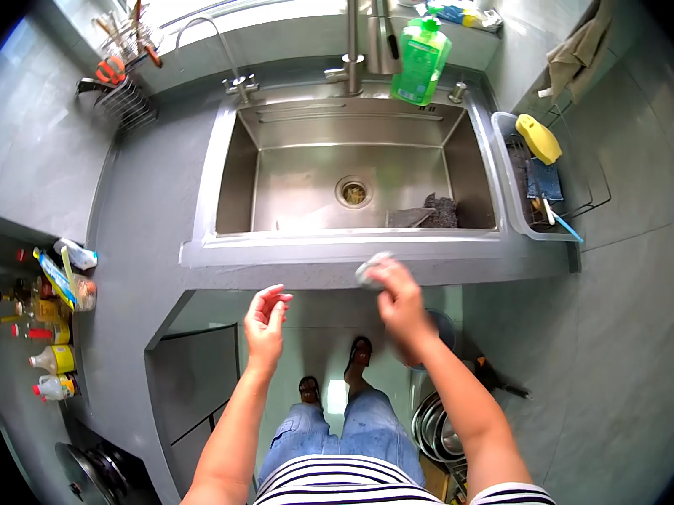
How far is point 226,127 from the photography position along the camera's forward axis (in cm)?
57.8

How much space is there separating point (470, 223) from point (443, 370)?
0.517 meters

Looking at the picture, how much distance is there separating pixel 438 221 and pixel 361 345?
73.1cm

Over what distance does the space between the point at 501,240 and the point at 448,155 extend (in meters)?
0.399

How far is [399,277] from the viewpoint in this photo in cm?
41.5

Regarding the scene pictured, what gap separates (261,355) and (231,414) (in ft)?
0.364

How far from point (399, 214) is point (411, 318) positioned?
1.319 ft

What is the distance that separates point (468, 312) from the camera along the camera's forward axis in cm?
113.9

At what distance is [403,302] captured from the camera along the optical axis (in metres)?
0.399

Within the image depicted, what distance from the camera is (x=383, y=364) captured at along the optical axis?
3.942ft

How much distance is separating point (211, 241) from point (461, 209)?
0.694 metres

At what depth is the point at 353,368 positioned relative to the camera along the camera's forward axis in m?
1.147

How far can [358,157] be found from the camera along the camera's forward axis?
126.2cm

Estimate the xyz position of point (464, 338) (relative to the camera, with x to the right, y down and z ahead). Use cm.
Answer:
(65.8, 43.9, 117.4)

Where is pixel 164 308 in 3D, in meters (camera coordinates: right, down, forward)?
(-0.403, 0.127, 0.497)

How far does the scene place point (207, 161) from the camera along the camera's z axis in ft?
1.829

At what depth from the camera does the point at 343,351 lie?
1310mm

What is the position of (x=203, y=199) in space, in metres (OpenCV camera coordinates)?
(-0.310, -0.125, 0.538)
